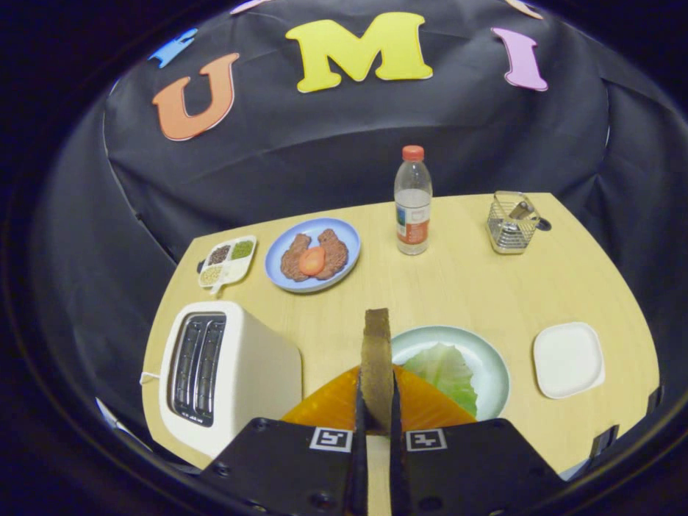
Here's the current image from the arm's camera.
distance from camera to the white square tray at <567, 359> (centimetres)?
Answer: Maybe 19.9 centimetres.
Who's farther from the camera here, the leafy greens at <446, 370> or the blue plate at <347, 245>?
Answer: I think the blue plate.
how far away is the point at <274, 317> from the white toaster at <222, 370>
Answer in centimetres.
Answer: They're about 23.1 centimetres apart.
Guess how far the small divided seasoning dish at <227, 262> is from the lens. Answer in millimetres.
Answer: About 504 millimetres from the camera.
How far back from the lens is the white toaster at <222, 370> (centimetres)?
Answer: It's about 17.2 centimetres away.
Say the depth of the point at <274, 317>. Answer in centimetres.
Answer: Roughly 40.3 centimetres.
